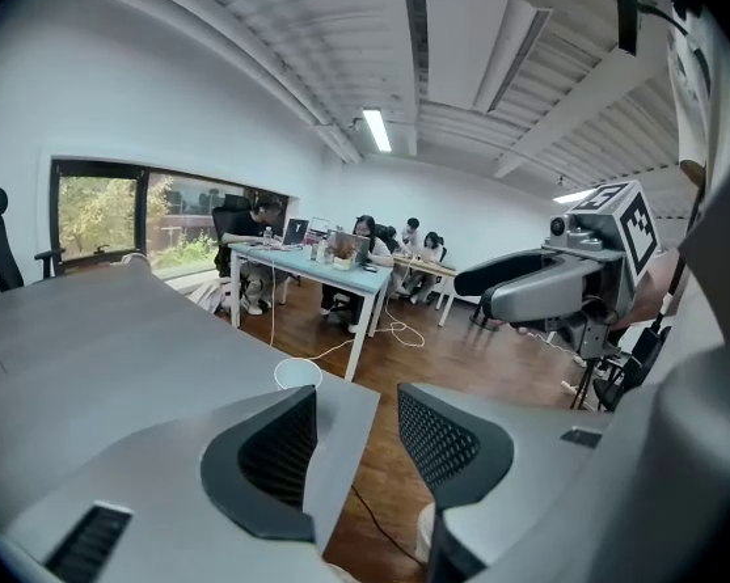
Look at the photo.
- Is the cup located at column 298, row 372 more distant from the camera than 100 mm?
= yep
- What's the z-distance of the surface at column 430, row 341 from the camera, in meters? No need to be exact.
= 2.18
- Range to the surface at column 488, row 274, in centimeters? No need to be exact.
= 18
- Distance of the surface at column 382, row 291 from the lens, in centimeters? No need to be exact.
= 182
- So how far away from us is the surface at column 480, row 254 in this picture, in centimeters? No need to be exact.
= 370
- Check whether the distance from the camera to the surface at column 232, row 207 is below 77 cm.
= nope
